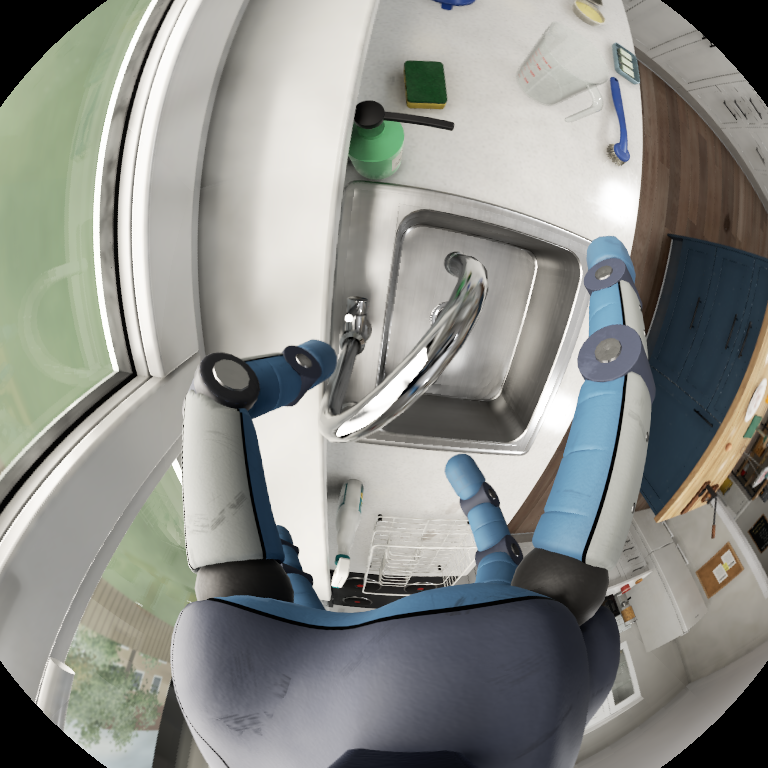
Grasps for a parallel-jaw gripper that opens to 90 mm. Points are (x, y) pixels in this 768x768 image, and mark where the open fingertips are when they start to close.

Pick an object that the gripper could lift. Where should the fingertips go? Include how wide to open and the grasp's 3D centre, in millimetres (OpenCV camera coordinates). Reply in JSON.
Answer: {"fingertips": [[399, 86], [449, 88]], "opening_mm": 86, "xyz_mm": [68, -498, 288]}

